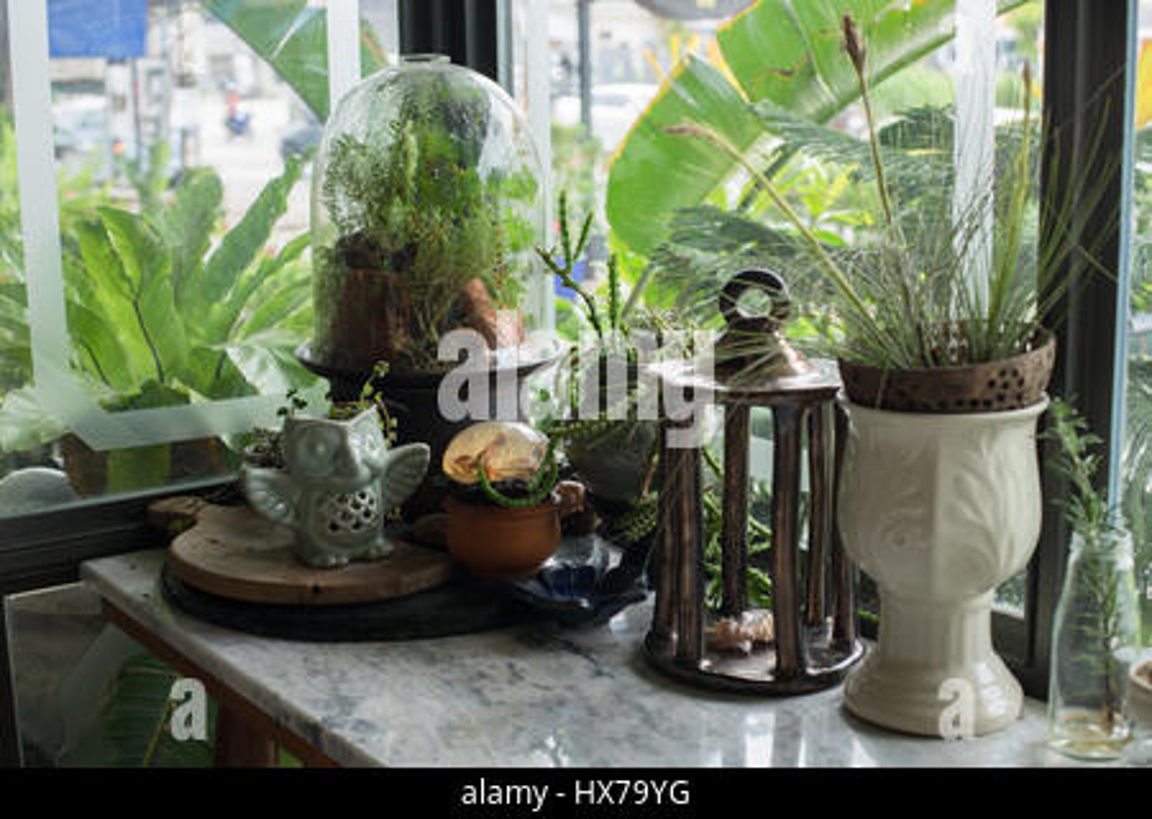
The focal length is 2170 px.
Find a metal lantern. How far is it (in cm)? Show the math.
Pixel: (794, 572)
Edge pixels: (753, 689), (759, 270)
Size in pixels = sqrt((759 - 753)^2 + (689 - 270)^2) = 419 px
Physical size: about 31.4 cm
Depth = focal length * physical size / size in pixels = 2170 * 31.4 / 419 = 162.6 cm
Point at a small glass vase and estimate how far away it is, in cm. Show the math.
Pixel: (1094, 648)
Edge pixels: (1084, 758), (1104, 533)
Size in pixels = sqrt((1104 - 1084)^2 + (758 - 533)^2) = 226 px
Physical size: about 15.5 cm
Depth = focal length * physical size / size in pixels = 2170 * 15.5 / 226 = 148.8 cm
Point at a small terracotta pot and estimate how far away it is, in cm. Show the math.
Pixel: (503, 538)
Edge pixels: (449, 536), (559, 541)
Size in pixels = sqrt((559 - 449)^2 + (541 - 536)^2) = 110 px
Physical size: about 8.9 cm
Depth = focal length * physical size / size in pixels = 2170 * 8.9 / 110 = 175.6 cm
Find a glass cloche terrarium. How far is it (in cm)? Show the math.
Pixel: (421, 218)
Edge pixels: (390, 369), (454, 65)
Size in pixels = sqrt((454 - 390)^2 + (369 - 65)^2) = 311 px
Physical size: about 27.4 cm
Depth = focal length * physical size / size in pixels = 2170 * 27.4 / 311 = 191.2 cm
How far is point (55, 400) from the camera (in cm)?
194.7
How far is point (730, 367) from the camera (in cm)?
157.3
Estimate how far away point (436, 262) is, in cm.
187.5
